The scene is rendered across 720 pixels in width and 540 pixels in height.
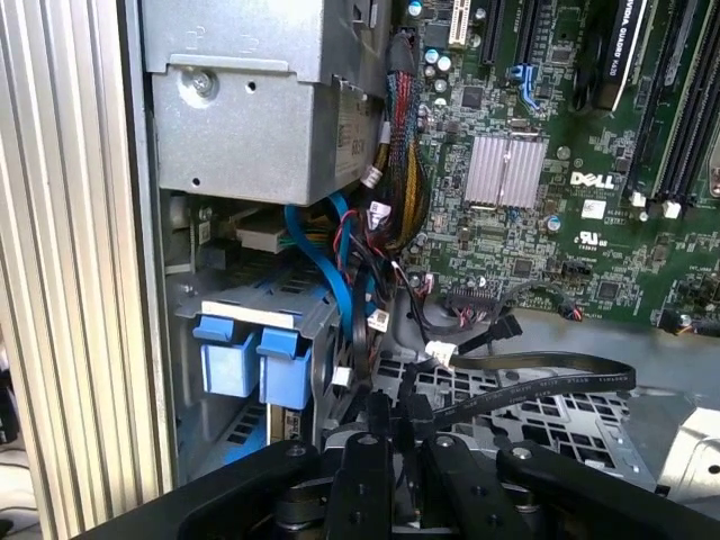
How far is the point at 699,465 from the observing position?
0.24 m

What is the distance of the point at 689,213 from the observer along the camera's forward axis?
0.27 m

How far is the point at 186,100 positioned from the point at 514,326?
228 mm

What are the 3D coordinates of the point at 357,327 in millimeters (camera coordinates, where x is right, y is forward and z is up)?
(-2, 228, -27)

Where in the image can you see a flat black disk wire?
(545, 389)

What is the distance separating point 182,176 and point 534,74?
8.31 inches

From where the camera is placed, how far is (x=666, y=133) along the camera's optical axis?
9.23 inches

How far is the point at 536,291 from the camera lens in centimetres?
30.6

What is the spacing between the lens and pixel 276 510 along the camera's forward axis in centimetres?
10.1

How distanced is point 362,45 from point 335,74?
0.150 ft

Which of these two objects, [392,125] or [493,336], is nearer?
[392,125]

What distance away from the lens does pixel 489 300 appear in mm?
311

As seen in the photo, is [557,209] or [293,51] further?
[557,209]

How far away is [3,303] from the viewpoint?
0.43 meters

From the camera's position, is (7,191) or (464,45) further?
(7,191)

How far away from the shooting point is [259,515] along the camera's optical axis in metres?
0.10

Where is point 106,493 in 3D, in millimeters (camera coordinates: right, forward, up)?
(-281, 485, -241)

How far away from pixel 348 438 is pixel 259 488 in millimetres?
26
